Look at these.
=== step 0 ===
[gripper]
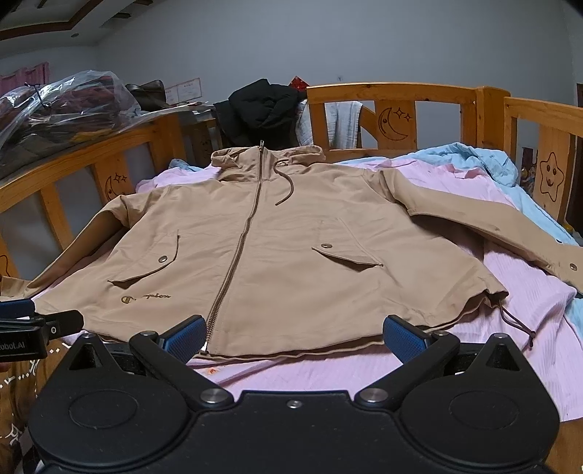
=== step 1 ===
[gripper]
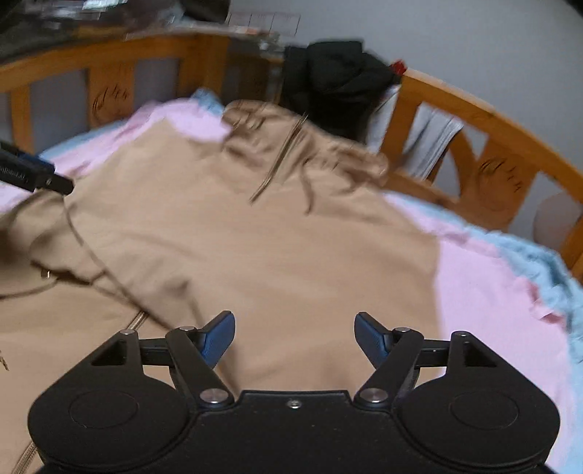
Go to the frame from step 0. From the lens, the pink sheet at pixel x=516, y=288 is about 21.2 centimetres away.
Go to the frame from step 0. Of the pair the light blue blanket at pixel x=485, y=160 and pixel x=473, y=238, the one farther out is the light blue blanket at pixel x=485, y=160.
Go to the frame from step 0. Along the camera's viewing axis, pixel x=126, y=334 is 21.9 centimetres out.
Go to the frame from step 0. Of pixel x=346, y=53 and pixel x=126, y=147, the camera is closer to pixel x=126, y=147.
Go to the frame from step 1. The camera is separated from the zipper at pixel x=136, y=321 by 18.4 centimetres.
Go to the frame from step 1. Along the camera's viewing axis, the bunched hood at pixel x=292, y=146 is 37.4 centimetres out.
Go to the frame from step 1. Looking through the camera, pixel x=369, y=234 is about 32.3 centimetres away.
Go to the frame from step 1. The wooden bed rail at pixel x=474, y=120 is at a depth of 35.7 centimetres.
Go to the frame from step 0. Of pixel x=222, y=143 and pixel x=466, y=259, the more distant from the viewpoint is pixel x=222, y=143.
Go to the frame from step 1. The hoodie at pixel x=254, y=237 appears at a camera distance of 29.3 centimetres.
